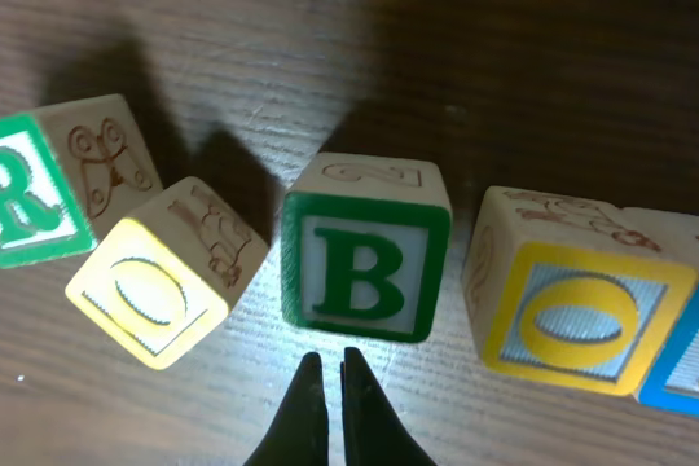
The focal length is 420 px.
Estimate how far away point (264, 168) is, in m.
0.106
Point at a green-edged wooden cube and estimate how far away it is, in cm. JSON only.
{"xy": [366, 218], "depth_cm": 7.3}
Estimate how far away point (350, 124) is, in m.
0.098
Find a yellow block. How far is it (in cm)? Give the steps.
Location: (565, 356)
Endpoints: (500, 302), (667, 333)
Span in the image = √((667 - 500)² + (333 - 302)²) = 170 px
Real span ≈ 2.9 cm
Distance = focal length · real span / span in the image = 420 · 2.9 / 170 = 7.2 cm
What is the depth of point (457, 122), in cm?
9.4
